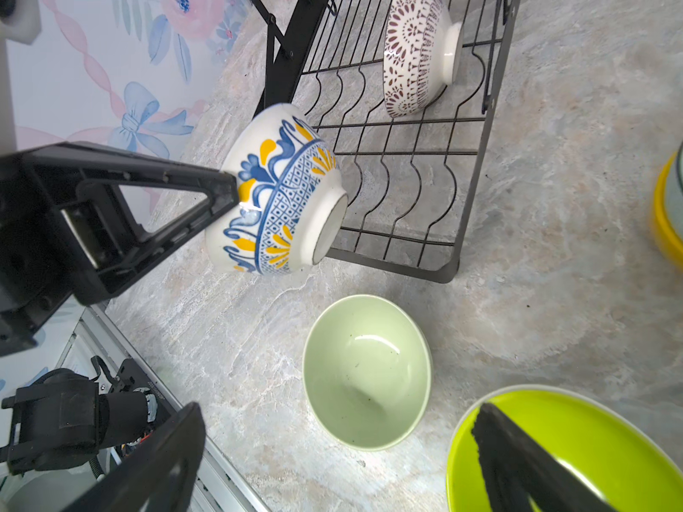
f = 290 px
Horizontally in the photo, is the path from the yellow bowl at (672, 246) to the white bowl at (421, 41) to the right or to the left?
Left.

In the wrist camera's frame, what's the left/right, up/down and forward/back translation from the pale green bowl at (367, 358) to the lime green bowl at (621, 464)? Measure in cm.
Right by 13.1 cm, down by 1.0 cm, back by 13.8 cm.

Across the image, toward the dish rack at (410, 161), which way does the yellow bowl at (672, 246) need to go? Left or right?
Left.

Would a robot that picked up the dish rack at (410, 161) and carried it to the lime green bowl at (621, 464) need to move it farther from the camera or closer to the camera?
Closer.

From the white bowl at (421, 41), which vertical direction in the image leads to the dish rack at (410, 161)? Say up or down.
Down.

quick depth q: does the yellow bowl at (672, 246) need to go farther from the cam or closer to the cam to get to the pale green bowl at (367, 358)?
Farther.

